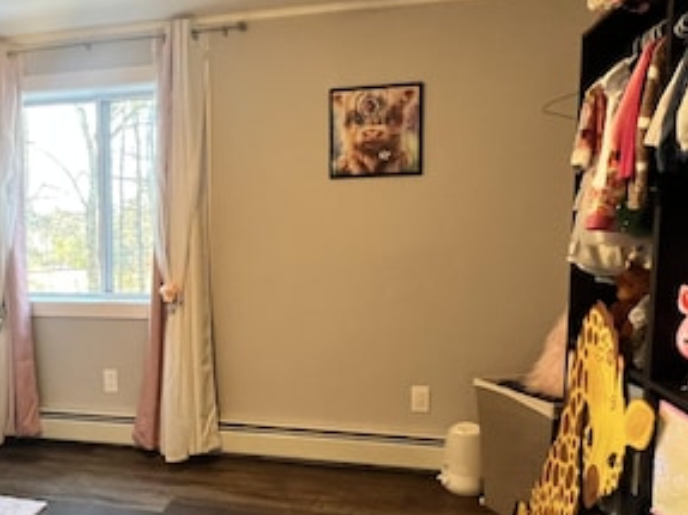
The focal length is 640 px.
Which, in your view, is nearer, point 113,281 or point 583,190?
point 583,190

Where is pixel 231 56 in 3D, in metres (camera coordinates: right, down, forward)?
(-0.57, -0.97, 3.09)

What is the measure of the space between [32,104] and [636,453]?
311cm

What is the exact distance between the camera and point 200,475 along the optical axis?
288 cm

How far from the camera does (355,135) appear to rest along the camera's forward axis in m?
3.07

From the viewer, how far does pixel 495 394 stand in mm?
2685

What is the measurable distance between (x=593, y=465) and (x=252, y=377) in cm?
173

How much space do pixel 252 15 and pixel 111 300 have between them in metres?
1.59

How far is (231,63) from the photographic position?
10.2 ft

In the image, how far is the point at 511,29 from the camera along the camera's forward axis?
3024 millimetres

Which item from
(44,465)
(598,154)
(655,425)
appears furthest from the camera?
(44,465)

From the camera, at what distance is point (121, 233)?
10.7 feet

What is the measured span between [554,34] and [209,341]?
6.68ft

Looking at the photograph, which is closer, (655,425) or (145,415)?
(655,425)

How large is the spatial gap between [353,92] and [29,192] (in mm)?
1769

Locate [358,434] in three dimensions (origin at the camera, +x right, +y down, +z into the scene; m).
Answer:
(0.04, 0.87, 3.13)

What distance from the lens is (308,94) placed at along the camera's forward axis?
3.08 meters

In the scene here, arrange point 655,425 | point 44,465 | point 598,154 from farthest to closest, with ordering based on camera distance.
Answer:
point 44,465 > point 598,154 > point 655,425

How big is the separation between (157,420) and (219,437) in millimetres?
331

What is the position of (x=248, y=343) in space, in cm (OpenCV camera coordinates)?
(-50, 44, 316)

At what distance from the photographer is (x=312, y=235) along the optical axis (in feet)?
10.2

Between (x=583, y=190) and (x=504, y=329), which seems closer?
(x=583, y=190)

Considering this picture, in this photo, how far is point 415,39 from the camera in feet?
9.99
